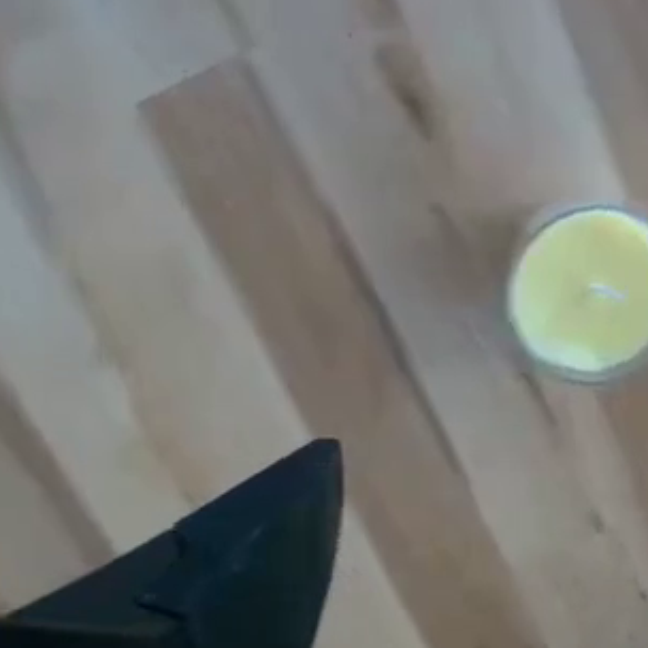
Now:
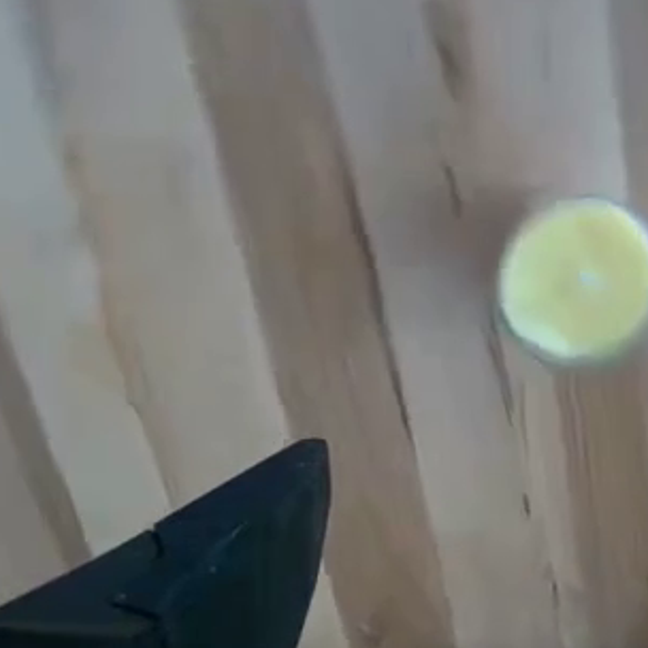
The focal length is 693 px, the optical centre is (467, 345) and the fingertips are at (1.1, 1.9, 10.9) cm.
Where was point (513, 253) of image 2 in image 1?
[517, 278]
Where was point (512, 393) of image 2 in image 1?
[555, 415]
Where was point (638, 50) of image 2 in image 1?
[600, 48]
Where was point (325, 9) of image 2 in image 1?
[281, 84]
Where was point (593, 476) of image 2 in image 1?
out of view
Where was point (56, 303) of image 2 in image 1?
[98, 426]
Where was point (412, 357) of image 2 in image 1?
[447, 400]
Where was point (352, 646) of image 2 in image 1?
out of view
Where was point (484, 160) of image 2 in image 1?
[472, 192]
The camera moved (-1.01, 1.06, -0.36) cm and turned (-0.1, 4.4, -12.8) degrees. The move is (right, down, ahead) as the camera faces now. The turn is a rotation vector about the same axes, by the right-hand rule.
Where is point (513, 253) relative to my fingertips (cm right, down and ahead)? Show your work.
Same point in image 1: (517, 278)
Lens distortion: small
Without the rotation = (517, 278) rotated by (0.1, -4.4, 12.8) degrees = (478, 284)
Shift in x = 478 − 513 = -35 px
Pixels from centre = 478 − 467 = 11 px
Depth = (focal length × move right − pixels from centre × move ahead) / shift = (693 × (-1.01) − 11 × (-0.36)) / (-35) = (-699.93 − (-3.96)) / (-35) = -695.97 / (-35) = 19.9 cm
Right of the camera = (x − centre x) × depth / focal length = (513 − 467) × 19.9 / 693 = 1.3 cm
Down from the camera = (y − centre y) × depth / focal length = (253 − 345) × 19.9 / 693 = -2.6 cm
From the fingertips = (right, down, depth) − fingertips = (1.3, -2.6, 19.9) − (1.1, 1.9, 10.9) = (0.2, -4.5, 9.0) cm
If I closed now, would that point be between the fingertips? no
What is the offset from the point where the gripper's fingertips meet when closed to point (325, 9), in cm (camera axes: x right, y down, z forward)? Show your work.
Same point in image 1: (281, 84)
Lens distortion: small
Without the rotation = (281, 84) rotated by (0.1, -4.4, 12.8) degrees = (288, 36)
Shift in x = 288 − 325 = -37 px
Pixels from centre = 288 − 467 = -179 px
Depth = (focal length × move right − pixels from centre × move ahead) / shift = (693 × (-1.01) − (-179) × (-0.36)) / (-37) = (-699.93 − 64.44) / (-37) = -764.37 / (-37) = 20.7 cm
Right of the camera = (x − centre x) × depth / focal length = (325 − 467) × 20.7 / 693 = -4.2 cm
Down from the camera = (y − centre y) × depth / focal length = (9 − 345) × 20.7 / 693 = -10.0 cm
From the fingertips = (right, down, depth) − fingertips = (-4.2, -10.0, 20.7) − (1.1, 1.9, 10.9) = (-5.3, -11.9, 9.8) cm
If I closed now, would that point be between the fingertips? no
